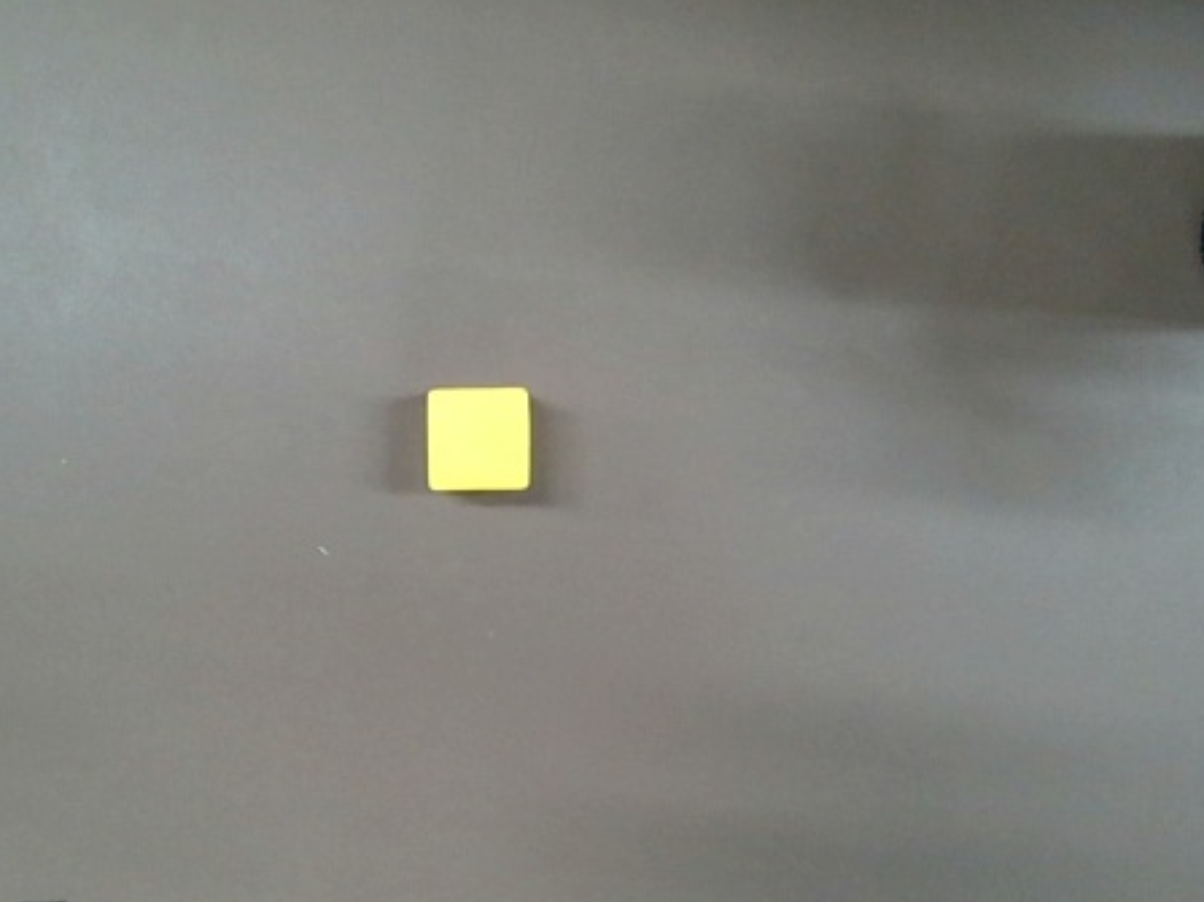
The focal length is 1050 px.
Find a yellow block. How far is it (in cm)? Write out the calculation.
Pixel: (478, 426)
Edge pixels: (426, 440), (529, 440)
Apparent size = 529 - 426 = 103 px
Actual size ≈ 5.0 cm
Distance = focal length * actual size / apparent size = 1050 * 5.0 / 103 = 51.0 cm
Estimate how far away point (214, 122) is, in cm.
54.4
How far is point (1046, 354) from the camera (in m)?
0.544
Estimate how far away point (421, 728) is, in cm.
58.0
